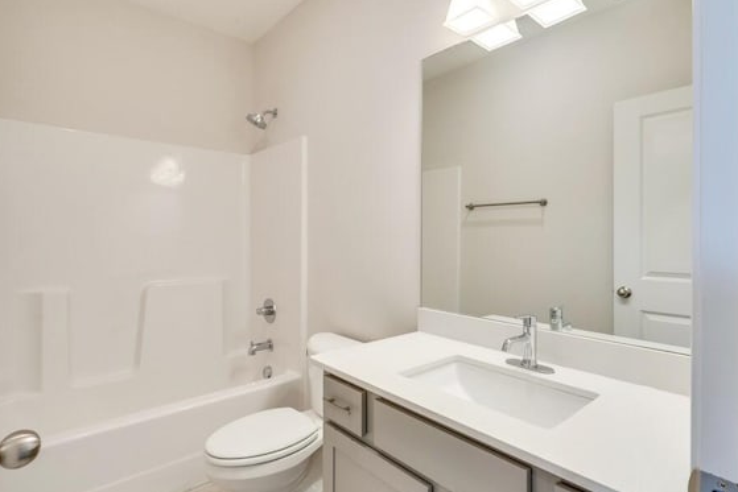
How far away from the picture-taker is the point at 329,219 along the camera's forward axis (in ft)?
6.68

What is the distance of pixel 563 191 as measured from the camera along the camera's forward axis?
4.06 ft

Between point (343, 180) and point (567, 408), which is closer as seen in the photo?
point (567, 408)

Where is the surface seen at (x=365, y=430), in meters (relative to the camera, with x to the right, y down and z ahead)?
(-0.01, 0.52, 1.05)

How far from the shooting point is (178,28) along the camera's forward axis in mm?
2433

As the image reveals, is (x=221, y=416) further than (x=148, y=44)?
No

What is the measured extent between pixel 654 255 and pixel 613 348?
28cm

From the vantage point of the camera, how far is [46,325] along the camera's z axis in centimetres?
192

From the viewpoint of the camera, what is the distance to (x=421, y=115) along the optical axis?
5.20 feet

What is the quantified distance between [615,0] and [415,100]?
28.4 inches

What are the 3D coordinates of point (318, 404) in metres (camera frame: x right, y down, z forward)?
(-0.23, 0.73, 1.72)

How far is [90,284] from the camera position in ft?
6.80

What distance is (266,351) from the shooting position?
2.42 meters

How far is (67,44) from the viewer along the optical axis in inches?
81.3

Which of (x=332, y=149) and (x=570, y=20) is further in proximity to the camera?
(x=332, y=149)

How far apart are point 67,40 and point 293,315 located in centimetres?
197

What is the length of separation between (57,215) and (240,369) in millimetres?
1392

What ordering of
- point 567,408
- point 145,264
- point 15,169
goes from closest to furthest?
1. point 567,408
2. point 15,169
3. point 145,264

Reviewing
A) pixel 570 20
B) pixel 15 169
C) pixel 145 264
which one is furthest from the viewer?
pixel 145 264

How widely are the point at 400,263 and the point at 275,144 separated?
1.36 metres

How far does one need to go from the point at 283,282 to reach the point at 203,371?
2.55 ft

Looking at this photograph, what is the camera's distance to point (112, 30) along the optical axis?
220cm

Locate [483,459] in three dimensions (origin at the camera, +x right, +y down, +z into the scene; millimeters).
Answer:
(234, 437, 765)
